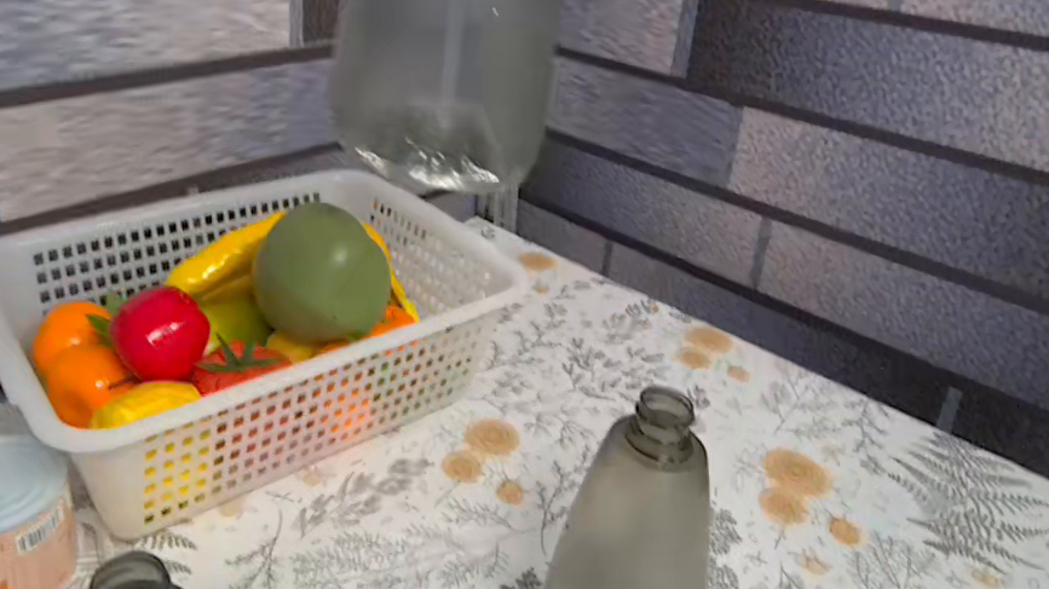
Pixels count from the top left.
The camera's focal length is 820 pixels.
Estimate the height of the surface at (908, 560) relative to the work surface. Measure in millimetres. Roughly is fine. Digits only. 0
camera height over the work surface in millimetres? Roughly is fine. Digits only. 373
